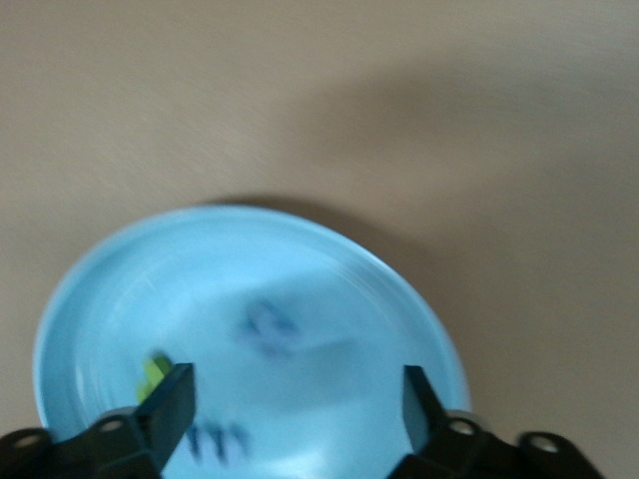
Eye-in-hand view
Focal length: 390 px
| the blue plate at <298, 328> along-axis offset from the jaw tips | 0.03 meters |
